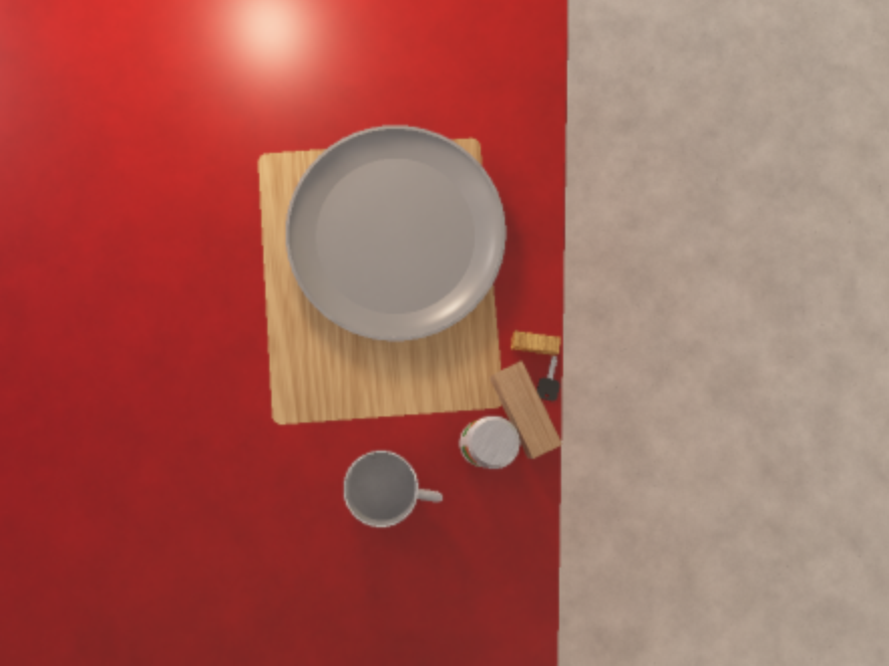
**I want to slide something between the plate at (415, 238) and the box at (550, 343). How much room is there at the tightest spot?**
about 2 inches

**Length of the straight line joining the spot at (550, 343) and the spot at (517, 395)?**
about 3 inches

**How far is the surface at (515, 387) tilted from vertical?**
about 89°

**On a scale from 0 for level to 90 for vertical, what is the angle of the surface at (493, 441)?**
about 0°

